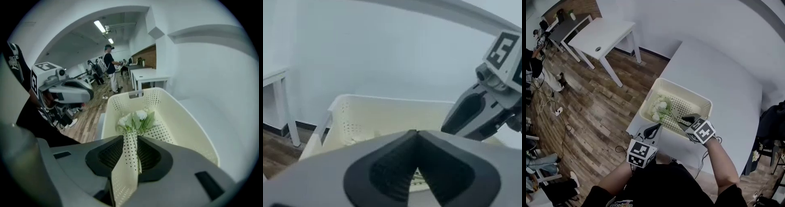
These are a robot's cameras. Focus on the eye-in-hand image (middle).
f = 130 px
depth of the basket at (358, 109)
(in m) Approx. 0.373 meters.
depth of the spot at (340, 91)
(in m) Approx. 1.167 meters.
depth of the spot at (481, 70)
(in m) Approx. 0.168 meters.
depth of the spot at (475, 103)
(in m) Approx. 0.205 meters.
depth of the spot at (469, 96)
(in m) Approx. 0.208 meters.
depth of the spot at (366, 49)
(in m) Approx. 0.998 meters.
